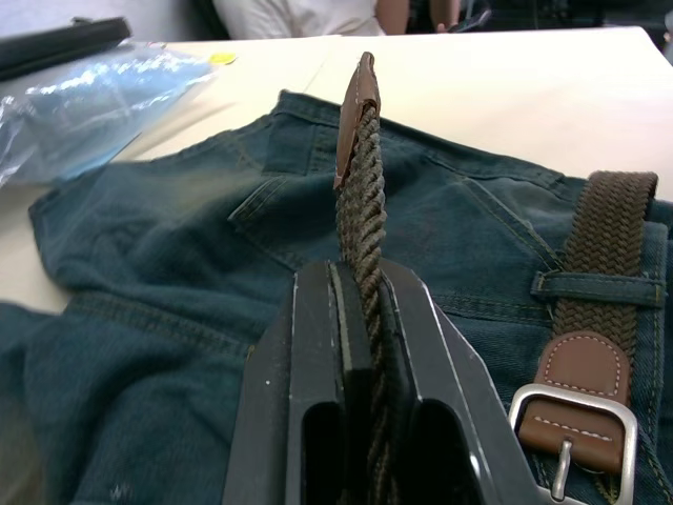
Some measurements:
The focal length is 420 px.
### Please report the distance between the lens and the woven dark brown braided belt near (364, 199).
8.2cm

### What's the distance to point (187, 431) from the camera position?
17.7cm

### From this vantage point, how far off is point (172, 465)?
16.7cm

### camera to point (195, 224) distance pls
25.9cm

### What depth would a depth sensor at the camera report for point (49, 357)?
22.0cm

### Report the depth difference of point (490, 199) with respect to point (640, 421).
12.2cm

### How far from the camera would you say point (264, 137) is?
37.6cm

